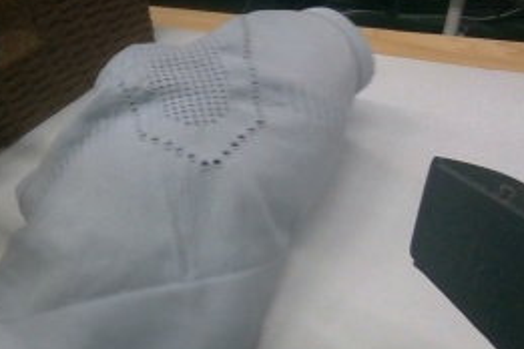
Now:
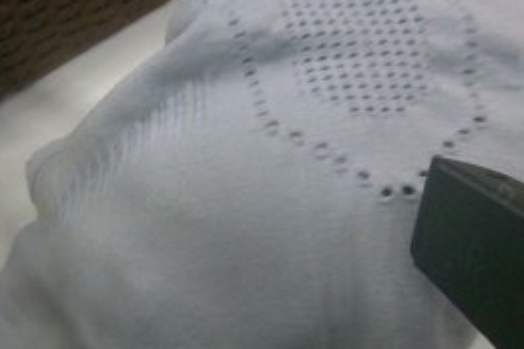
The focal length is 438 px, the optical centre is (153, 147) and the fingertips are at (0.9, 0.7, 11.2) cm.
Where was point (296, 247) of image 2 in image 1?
[158, 197]
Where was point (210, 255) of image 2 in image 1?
[114, 206]
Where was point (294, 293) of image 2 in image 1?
[158, 220]
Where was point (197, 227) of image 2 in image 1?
[107, 193]
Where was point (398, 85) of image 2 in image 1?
[213, 108]
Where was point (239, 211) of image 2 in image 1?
[128, 182]
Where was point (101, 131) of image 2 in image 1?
[58, 153]
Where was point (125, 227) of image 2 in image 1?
[71, 201]
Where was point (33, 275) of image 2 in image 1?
[25, 247]
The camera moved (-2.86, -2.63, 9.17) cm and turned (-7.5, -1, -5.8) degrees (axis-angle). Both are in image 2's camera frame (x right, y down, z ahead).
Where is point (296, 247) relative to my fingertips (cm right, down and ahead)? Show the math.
Match in image 1: (158, 197)
Lens distortion: small
Without the rotation = (158, 197) rotated by (7.5, 1, 5.8) degrees = (163, 140)
Disparity in x = 163 - 296 = -133 px
Pixels from centre = 163 - 153 = 10 px
Depth = (focal length * move right - pixels from centre * move ahead) / disparity = (438 * (-2.86) - 10 * 9.17) / (-133) = (-1252.68 - 91.7) / (-133) = -1344.38 / (-133) = 10.1 cm
Right of the camera = (x - centre x) * depth / focal length = (296 - 153) * 10.1 / 438 = 3.3 cm
Down from the camera = (y - centre y) * depth / focal length = (247 - 147) * 10.1 / 438 = 2.3 cm
Offset = (right, down, depth) - fingertips = (3.3, 2.3, 10.1) - (0.9, 0.7, 11.2) = (2.4, 1.6, -1.1) cm
Would the fingertips close on that exact spot? maybe
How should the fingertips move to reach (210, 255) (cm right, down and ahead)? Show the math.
Match in image 1: (114, 206)
Lens distortion: small
Without the rotation = (114, 206) rotated by (7.5, 1, 5.8) degrees = (119, 145)
Disparity in y = 145 - 255 = -110 px
Pixels from centre = 145 - 147 = -2 px
Depth = (focal length * move down - pixels from centre * move ahead) / disparity = (438 * (-2.63) - (-2) * 9.17) / (-110) = (-1151.94 - (-18.34)) / (-110) = -1133.6 / (-110) = 10.3 cm
Right of the camera = (x - centre x) * depth / focal length = (210 - 153) * 10.3 / 438 = 1.3 cm
Down from the camera = (y - centre y) * depth / focal length = (255 - 147) * 10.3 / 438 = 2.5 cm
Offset = (right, down, depth) - fingertips = (1.3, 2.5, 10.3) - (0.9, 0.7, 11.2) = (0.4, 1.8, -0.9) cm
Would the fingertips close on that exact spot? maybe
